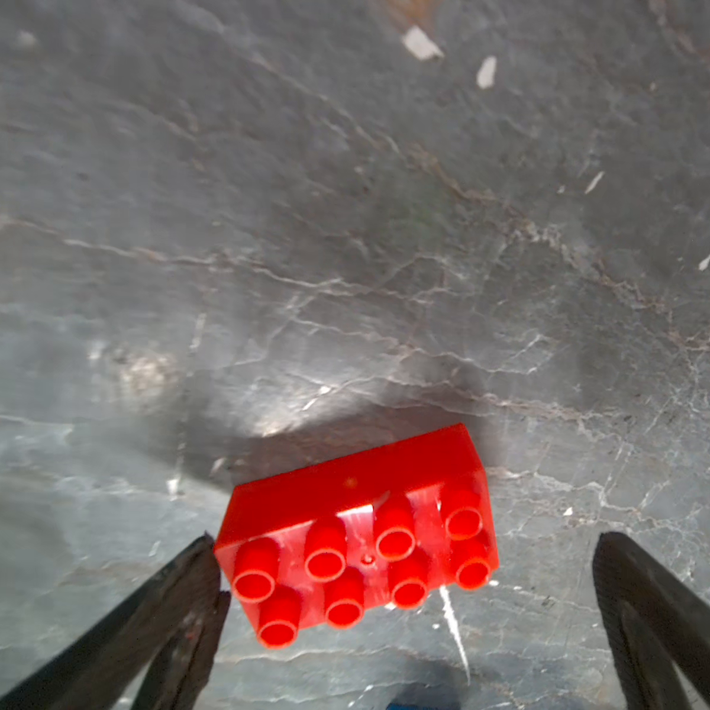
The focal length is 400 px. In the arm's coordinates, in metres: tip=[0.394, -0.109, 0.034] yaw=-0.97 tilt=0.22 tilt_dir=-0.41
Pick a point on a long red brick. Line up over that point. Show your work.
Long red brick: pixel (358, 535)
Spot straight below the gripper: (412, 567)
Gap right in the image: about -0.013 m
Gap up in the image: about 0.009 m
Image right, in the arm's axes = (cos(yaw), sin(yaw)) = (cos(-0.97), sin(-0.97)) = (0.565, -0.825)
Image up, in the arm's axes = (-sin(yaw), cos(yaw)) = (0.825, 0.565)
Move = gap right * image right + gap up * image up = -0.013 * (0.565, -0.825) + 0.009 * (0.825, 0.565) = (0.000, 0.016) m
Goal = tip + move = (0.394, -0.109) + (0.000, 0.016) = (0.394, -0.093) m
Distance to move = sqrt(0.000^2 + 0.016^2) = 0.016 m
Lined up already (within 0.02 m)? 0.016 < 0.02, so yes
